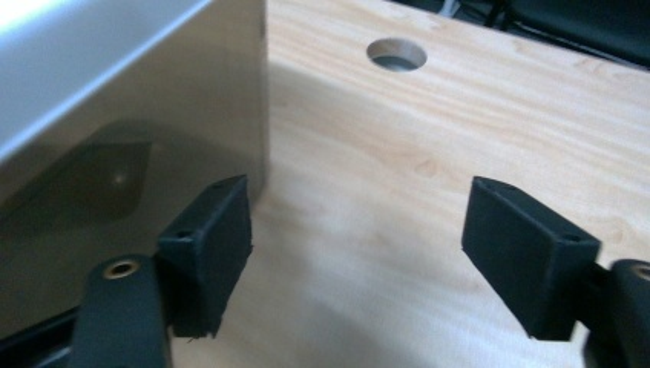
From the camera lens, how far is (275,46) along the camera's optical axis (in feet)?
0.912

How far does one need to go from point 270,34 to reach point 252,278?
0.221 metres

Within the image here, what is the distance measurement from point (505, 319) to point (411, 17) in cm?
27.3

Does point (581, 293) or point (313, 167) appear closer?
point (581, 293)

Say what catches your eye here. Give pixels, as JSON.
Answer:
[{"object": "box wall", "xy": [131, 129]}]

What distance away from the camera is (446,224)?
177 mm

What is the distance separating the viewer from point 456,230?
17.5 cm

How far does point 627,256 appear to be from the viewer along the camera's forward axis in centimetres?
16.8

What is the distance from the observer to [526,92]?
0.248 metres

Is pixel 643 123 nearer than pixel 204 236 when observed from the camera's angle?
No

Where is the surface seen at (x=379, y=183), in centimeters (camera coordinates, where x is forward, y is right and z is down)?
(19.4, 3.2, -0.1)

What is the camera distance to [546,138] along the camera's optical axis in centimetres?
21.9

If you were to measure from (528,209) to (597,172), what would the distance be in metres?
0.170

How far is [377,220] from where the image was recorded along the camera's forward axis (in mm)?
179

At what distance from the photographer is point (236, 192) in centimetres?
8.8

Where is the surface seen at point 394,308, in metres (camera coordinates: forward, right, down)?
(0.150, 0.032, 0.056)

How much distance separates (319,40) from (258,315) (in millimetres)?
229

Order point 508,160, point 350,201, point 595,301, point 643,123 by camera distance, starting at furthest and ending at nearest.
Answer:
point 643,123, point 508,160, point 350,201, point 595,301
